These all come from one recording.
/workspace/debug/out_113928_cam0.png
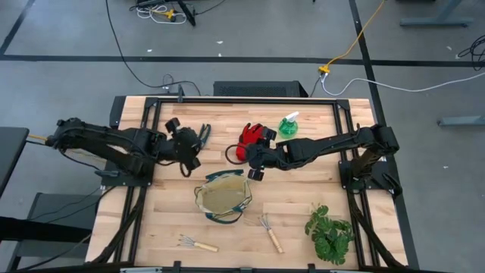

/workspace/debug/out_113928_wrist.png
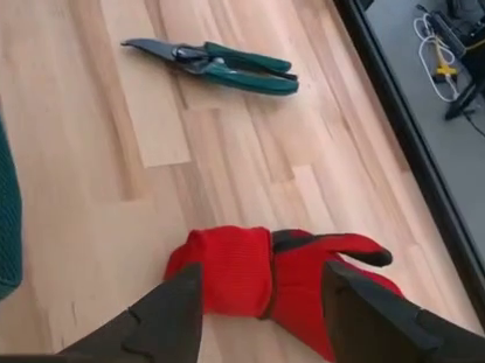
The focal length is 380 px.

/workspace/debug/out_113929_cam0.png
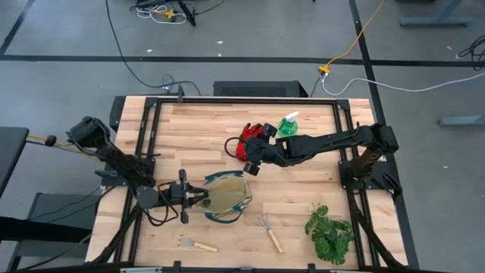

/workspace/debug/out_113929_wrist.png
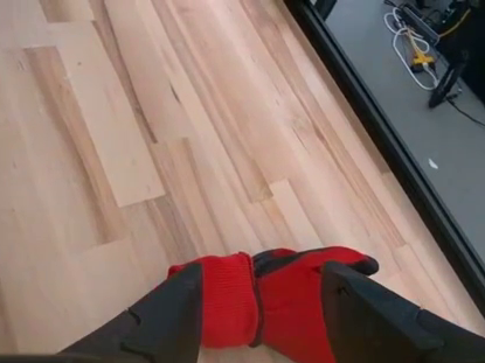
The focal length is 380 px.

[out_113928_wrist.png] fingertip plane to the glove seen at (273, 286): 13.6 cm
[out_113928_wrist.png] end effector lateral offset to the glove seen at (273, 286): right 2.1 cm
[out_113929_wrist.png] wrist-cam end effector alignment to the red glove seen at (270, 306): right 1.8 cm; down 9.9 cm
